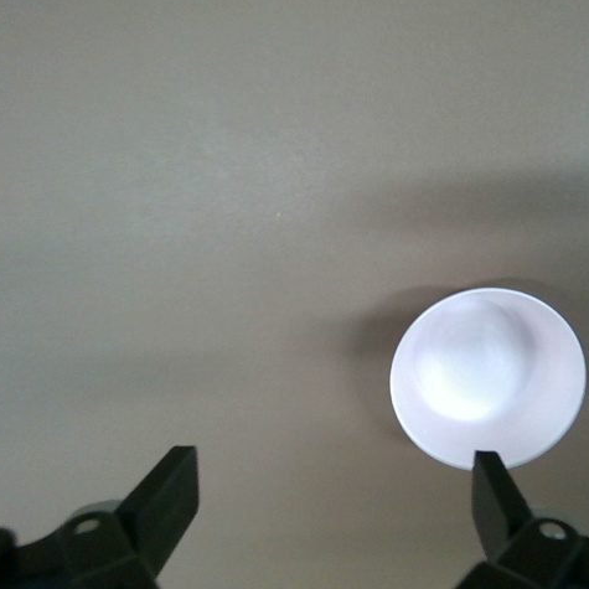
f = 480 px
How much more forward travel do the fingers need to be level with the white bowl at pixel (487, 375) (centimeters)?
I'd say 16.8 cm.
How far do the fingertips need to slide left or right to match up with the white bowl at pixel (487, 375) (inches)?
Roughly 3.7 in to the right.
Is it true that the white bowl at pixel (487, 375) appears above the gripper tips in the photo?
Yes.
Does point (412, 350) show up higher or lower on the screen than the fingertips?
In the picture, point (412, 350) appears higher than the fingertips.
